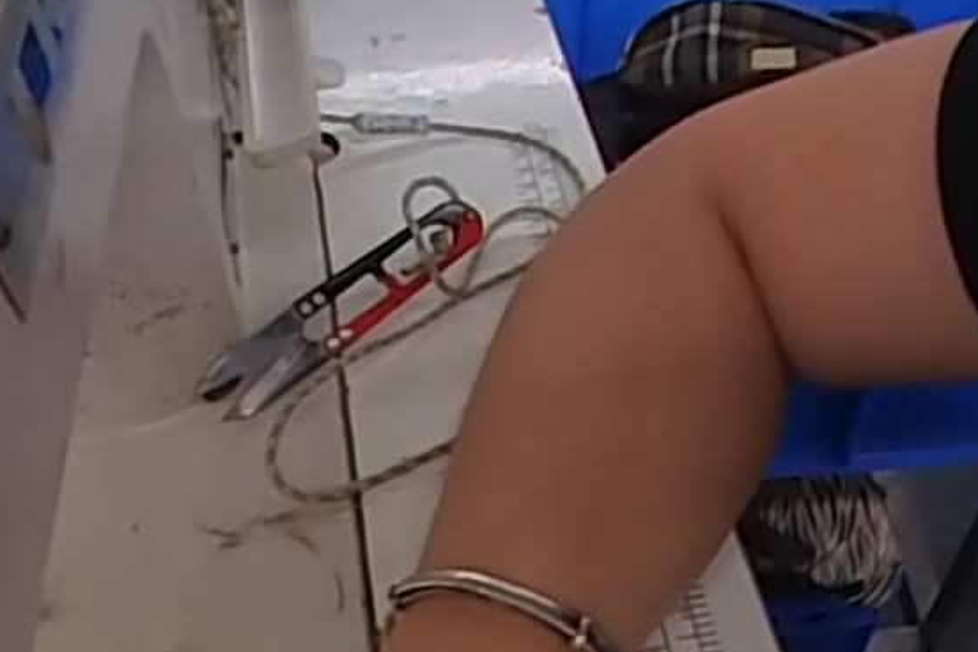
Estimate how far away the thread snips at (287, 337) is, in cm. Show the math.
Opposite edges: (213, 401), (476, 208)
Actual size ≈ 11.0 cm
Apparent size = √((476 - 213)² + (401 - 208)²) = 326 px
Focal length ≈ 1220 px
Distance from the camera = focal length × actual size / apparent size = 1220 × 11.0 / 326 = 41.2 cm
